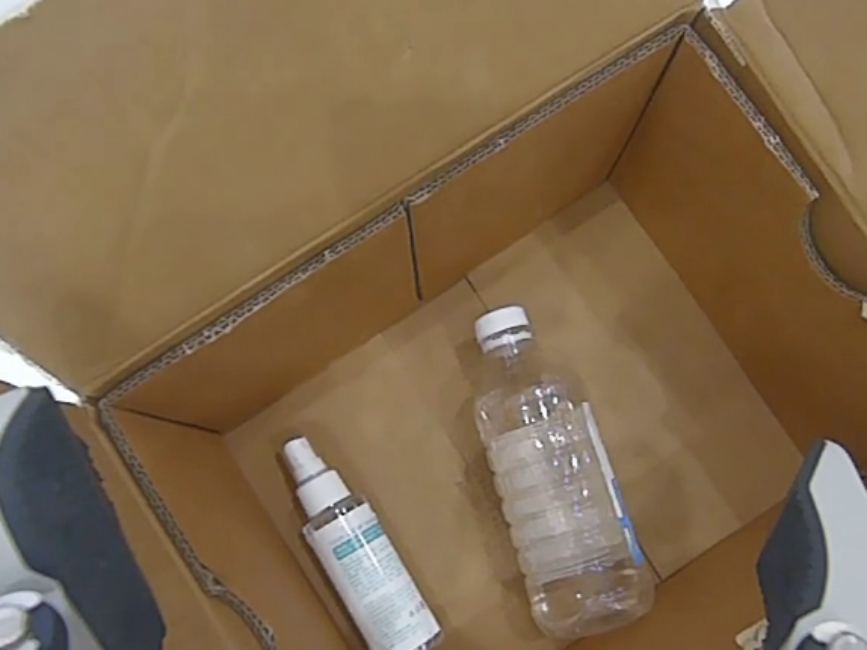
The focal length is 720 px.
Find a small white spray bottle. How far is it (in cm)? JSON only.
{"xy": [358, 554], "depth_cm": 39.0}
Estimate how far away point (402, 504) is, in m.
0.429
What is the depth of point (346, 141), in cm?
26.0
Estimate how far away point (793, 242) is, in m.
0.320
